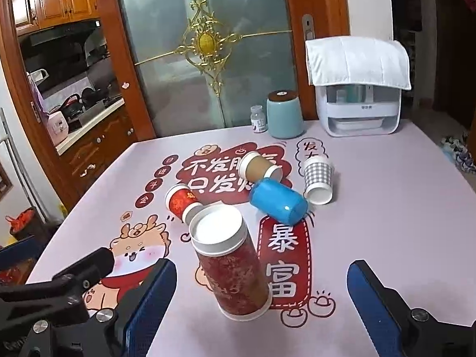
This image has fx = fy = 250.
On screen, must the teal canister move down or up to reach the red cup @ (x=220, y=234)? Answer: down
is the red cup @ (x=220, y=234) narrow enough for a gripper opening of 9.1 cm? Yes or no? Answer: yes
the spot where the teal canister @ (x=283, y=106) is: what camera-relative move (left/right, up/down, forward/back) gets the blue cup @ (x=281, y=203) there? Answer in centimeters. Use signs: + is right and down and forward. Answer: (+2.7, -28.2, +24.1)
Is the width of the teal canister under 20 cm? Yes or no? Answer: yes
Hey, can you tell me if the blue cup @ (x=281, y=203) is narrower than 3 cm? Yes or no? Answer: no
